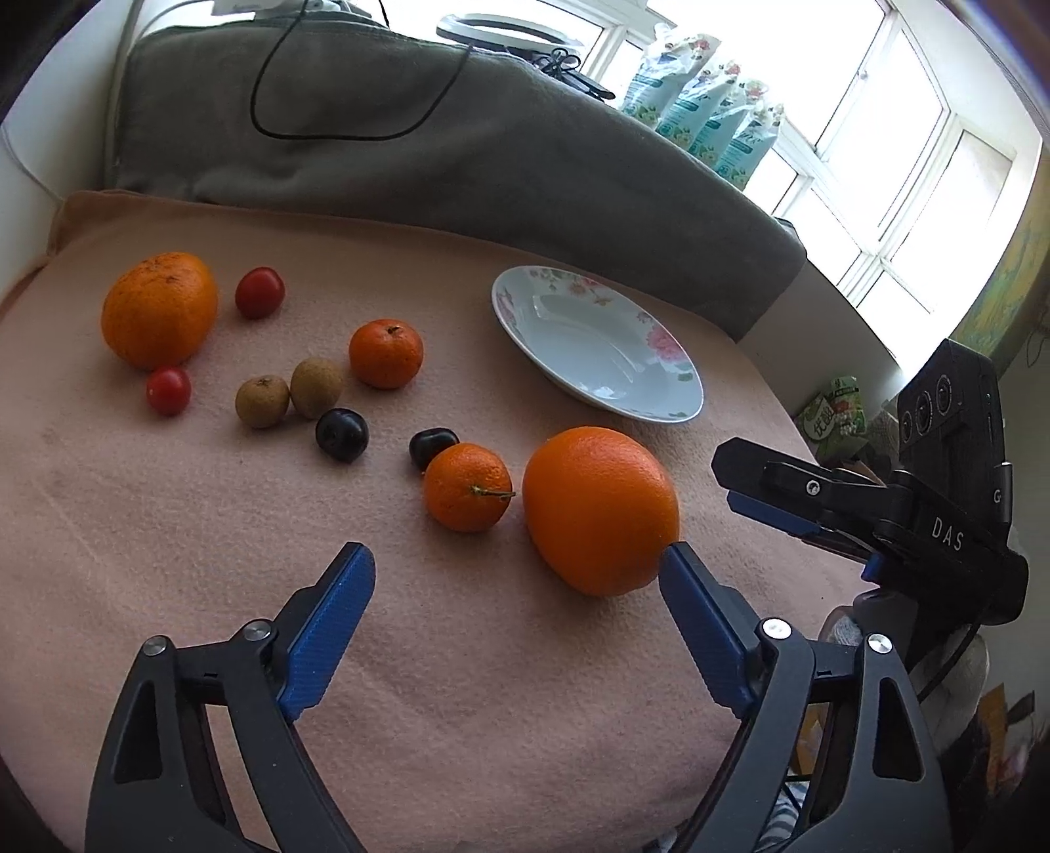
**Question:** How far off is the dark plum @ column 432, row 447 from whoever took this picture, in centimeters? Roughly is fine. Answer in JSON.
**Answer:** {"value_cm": 18}

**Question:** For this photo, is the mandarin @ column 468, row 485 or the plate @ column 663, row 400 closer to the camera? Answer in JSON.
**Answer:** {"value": "mandarin"}

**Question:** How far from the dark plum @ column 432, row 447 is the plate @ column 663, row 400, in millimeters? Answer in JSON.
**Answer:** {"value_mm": 184}

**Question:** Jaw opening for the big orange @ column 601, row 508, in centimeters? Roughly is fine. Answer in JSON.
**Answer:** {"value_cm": 6}

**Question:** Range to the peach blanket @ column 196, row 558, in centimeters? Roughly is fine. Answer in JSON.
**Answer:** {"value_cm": 11}

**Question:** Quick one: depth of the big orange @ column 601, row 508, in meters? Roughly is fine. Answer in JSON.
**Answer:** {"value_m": 0.15}

